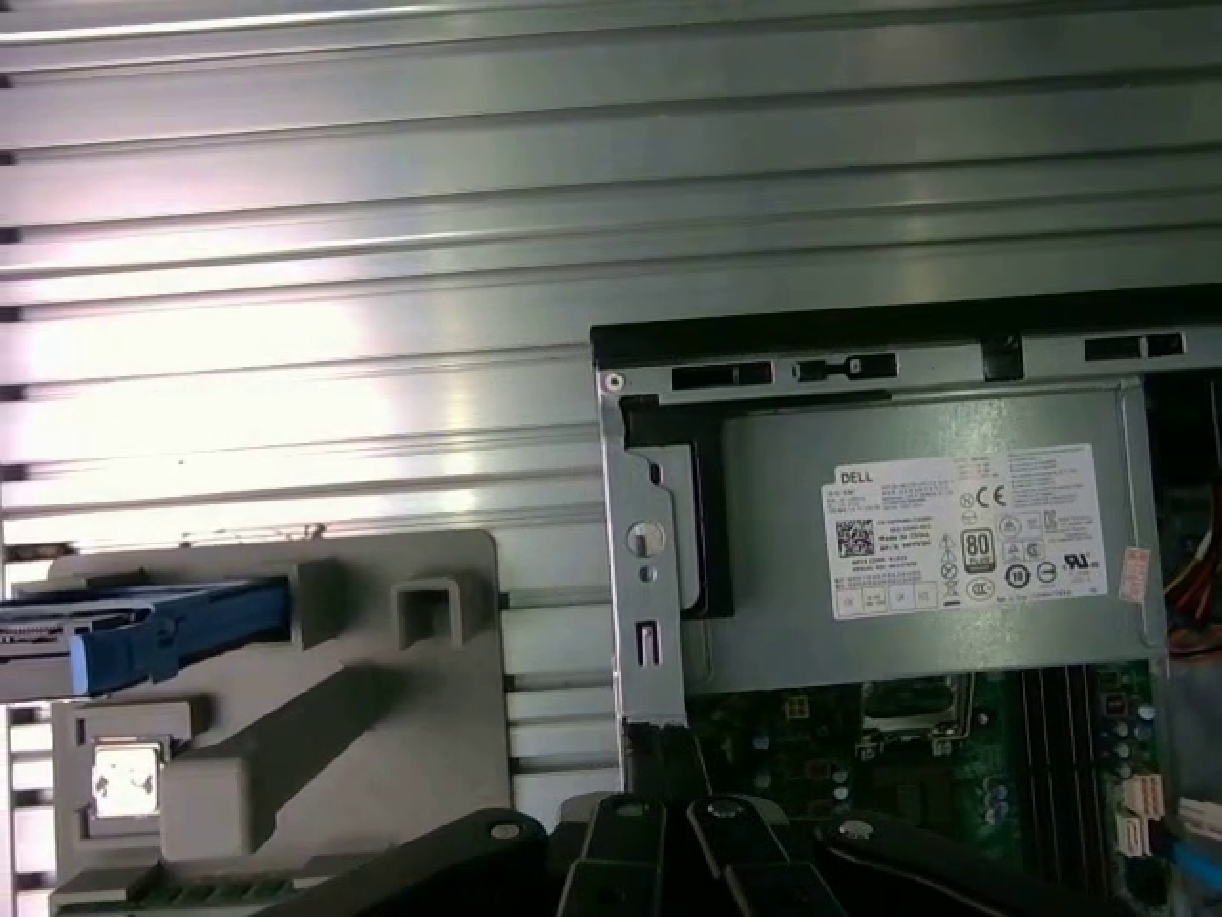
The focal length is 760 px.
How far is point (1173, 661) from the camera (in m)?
0.360
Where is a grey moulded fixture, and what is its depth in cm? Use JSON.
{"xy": [384, 690], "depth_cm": 36.1}
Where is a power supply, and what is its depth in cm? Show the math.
Location: (917, 554)
Edge pixels: (729, 548), (1152, 515)
Apparent span = √((1152 - 729)² + (548 - 515)²) = 424 px
Physical span ≈ 11.9 cm
Depth = focal length × physical span / apparent span = 760 × 11.9 / 424 = 21.3 cm
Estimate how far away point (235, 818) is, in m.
0.220
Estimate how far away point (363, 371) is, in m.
0.374
